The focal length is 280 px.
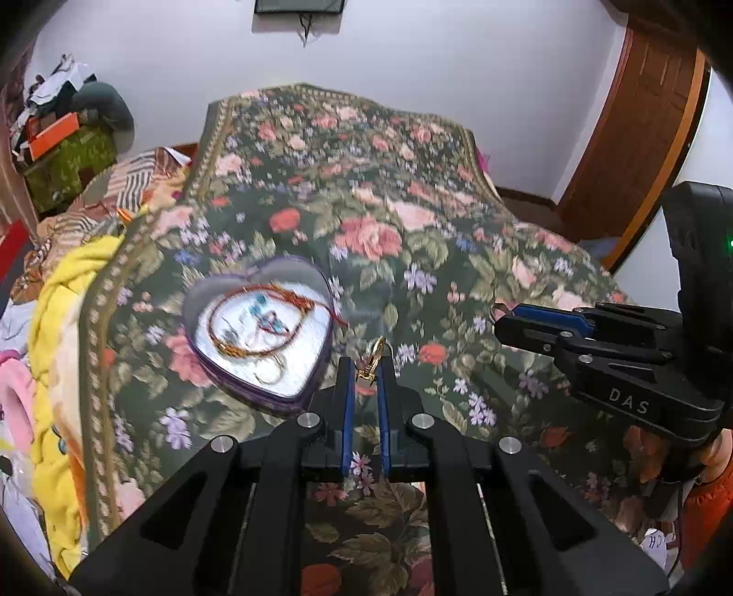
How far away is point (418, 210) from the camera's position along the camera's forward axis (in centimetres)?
30.0

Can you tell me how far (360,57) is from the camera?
99.9 cm

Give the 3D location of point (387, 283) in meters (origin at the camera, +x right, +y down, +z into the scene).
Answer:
(0.015, -0.010, 0.221)

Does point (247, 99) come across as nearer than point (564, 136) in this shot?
Yes

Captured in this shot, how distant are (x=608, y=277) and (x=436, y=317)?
0.901 feet

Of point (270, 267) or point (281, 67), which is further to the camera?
point (281, 67)

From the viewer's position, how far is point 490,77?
1.12 meters

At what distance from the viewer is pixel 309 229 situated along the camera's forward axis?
0.773ft

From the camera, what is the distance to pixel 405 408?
0.09 m

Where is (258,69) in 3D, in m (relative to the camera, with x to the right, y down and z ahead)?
(-0.522, -1.071, 0.940)

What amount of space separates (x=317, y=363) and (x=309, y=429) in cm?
8.2

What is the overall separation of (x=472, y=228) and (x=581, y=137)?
2.20 metres

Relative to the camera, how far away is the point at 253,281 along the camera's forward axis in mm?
184

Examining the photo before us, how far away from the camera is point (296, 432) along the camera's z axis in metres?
0.07

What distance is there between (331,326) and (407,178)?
1.095ft

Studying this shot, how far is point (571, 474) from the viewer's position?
0.14 metres

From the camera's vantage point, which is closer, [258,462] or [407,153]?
[258,462]

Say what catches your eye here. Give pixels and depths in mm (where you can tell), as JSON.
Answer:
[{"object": "floral bedspread", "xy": [412, 220], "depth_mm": 284}, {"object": "gold ring", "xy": [377, 351]}, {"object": "red-gold cord bracelet", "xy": [304, 303]}, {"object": "purple heart-shaped tin", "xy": [316, 367], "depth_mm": 155}, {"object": "yellow blanket", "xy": [60, 349]}]
